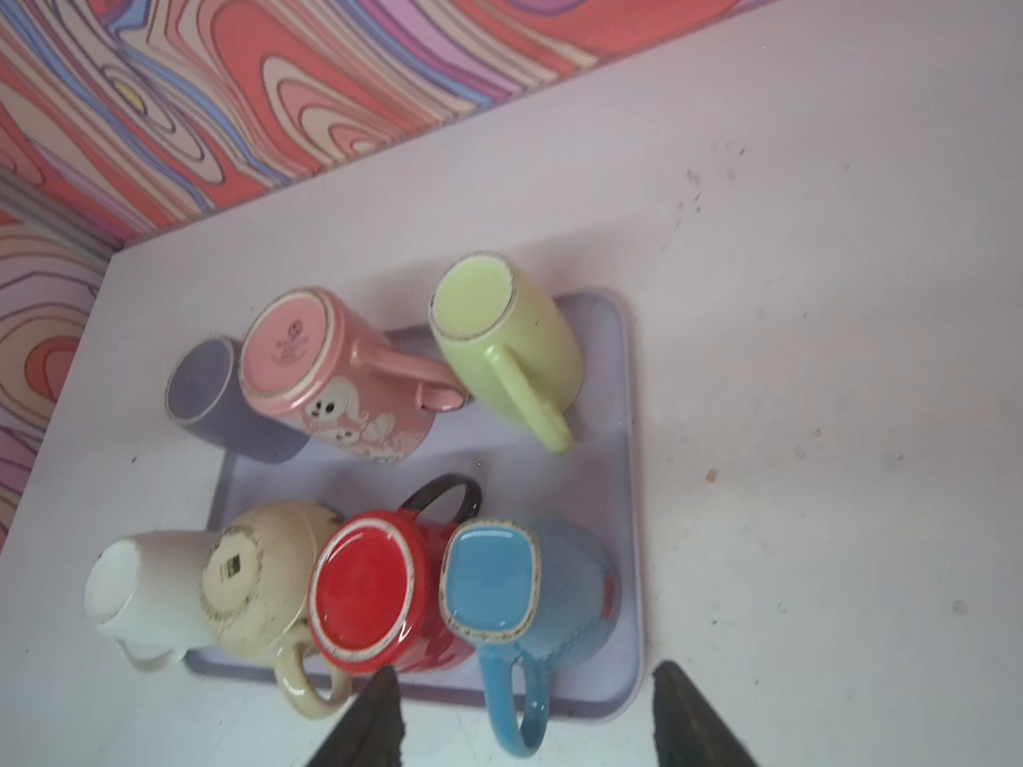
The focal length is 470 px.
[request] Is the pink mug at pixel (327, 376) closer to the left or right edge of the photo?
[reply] Left.
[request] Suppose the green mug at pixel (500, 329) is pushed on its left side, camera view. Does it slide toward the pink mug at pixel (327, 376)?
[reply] No.
